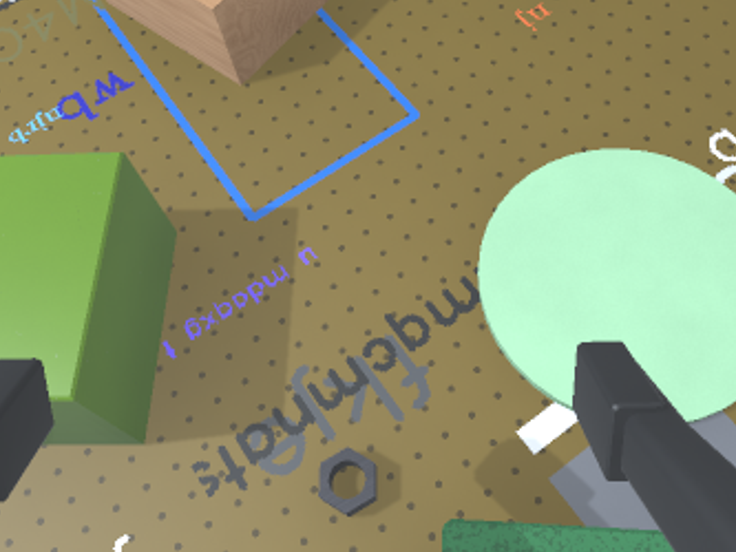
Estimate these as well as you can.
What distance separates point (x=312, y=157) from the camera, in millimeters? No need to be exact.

283 millimetres

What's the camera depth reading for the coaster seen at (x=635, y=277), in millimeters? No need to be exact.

248 millimetres

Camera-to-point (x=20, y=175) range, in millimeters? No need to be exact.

226 millimetres

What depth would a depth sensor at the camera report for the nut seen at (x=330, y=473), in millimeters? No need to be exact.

229 millimetres

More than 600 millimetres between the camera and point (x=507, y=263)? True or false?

false

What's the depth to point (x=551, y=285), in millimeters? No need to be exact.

250 millimetres

